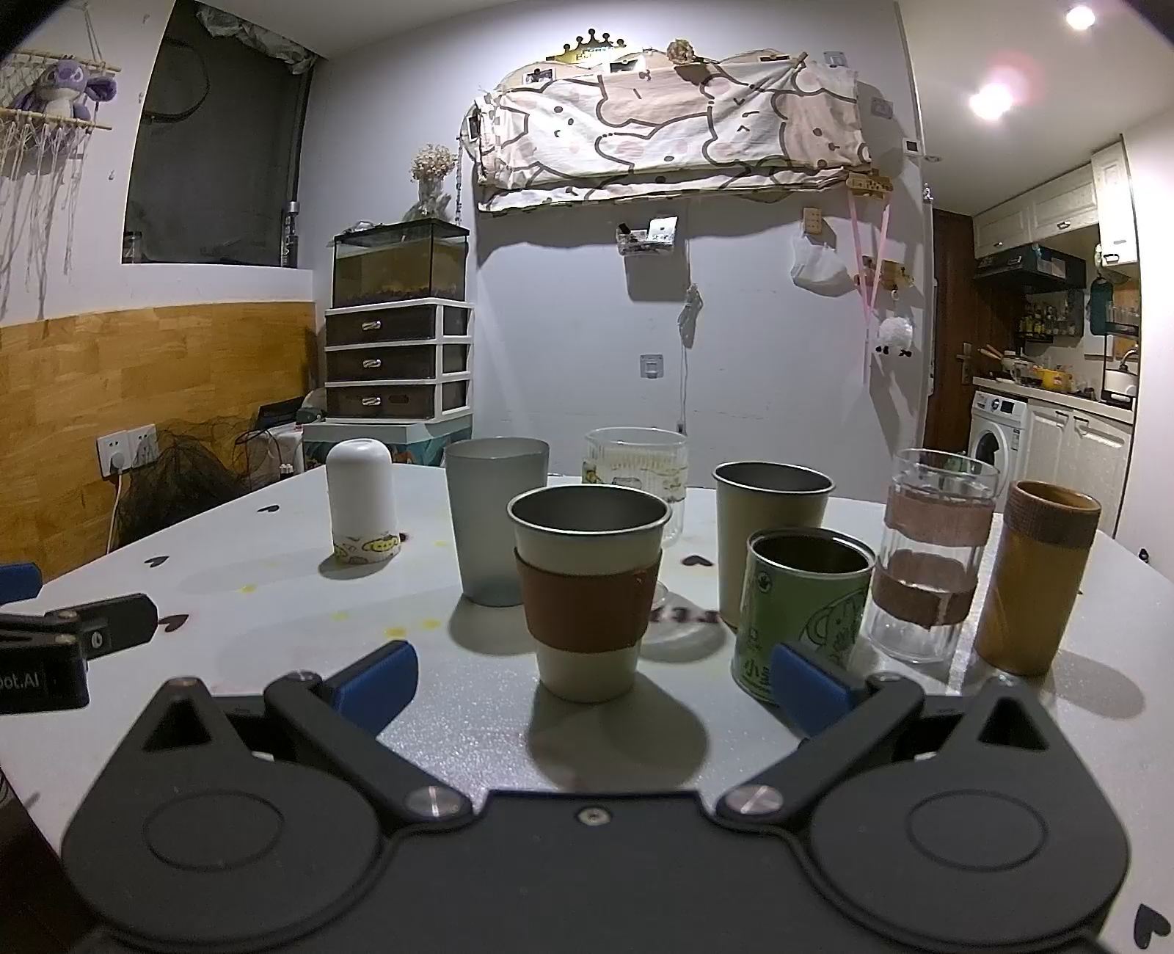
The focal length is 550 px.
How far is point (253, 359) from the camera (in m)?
1.229
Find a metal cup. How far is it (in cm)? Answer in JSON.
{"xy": [805, 591], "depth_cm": 25.9}
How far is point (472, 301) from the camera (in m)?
1.331
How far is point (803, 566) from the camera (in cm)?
31.9
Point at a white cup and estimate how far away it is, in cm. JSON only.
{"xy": [588, 541], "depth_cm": 24.6}
